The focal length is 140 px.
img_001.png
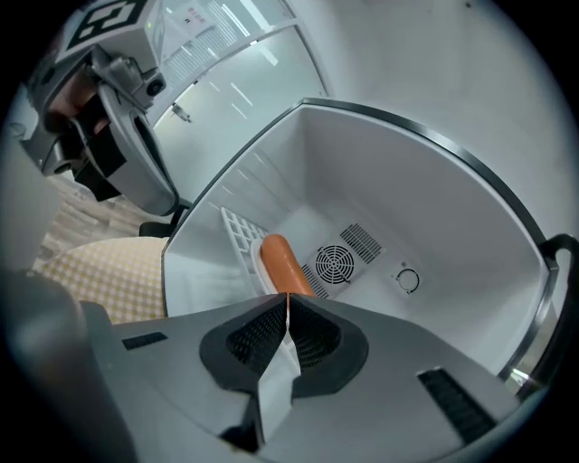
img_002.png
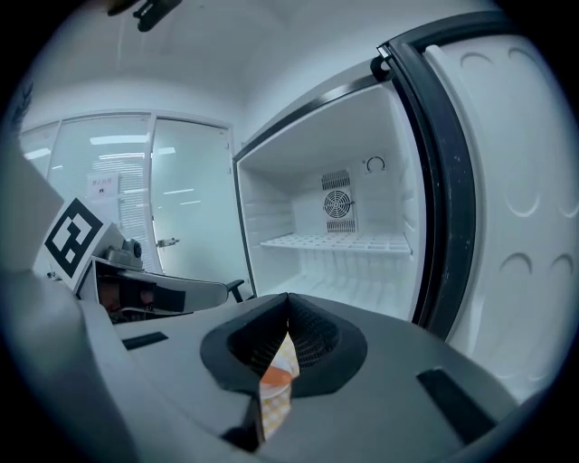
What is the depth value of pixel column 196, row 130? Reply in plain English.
The estimated depth of pixel column 196, row 130 from the camera is 1.160 m.
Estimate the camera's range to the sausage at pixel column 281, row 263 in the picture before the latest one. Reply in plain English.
The sausage at pixel column 281, row 263 in the picture before the latest one is at a depth of 0.185 m.
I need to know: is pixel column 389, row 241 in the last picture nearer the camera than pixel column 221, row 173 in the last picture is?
Yes.
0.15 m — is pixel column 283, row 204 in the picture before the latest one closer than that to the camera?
No.
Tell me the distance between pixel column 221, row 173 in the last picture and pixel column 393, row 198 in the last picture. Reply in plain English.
Measured in 3D, the distance from pixel column 221, row 173 in the last picture to pixel column 393, row 198 in the last picture is 1.642 m.
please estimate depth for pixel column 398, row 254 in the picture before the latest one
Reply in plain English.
Pixel column 398, row 254 in the picture before the latest one lies at roughly 0.229 m from the camera.
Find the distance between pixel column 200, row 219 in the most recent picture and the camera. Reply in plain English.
Pixel column 200, row 219 in the most recent picture has a depth from the camera of 1.264 m.
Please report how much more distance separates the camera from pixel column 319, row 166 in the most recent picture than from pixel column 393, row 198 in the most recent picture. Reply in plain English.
Pixel column 319, row 166 in the most recent picture sits deeper in the scene than pixel column 393, row 198 in the most recent picture, by 0.118 m.
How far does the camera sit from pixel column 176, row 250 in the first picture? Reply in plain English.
Along the camera's viewing axis, pixel column 176, row 250 in the first picture is 0.244 m out.
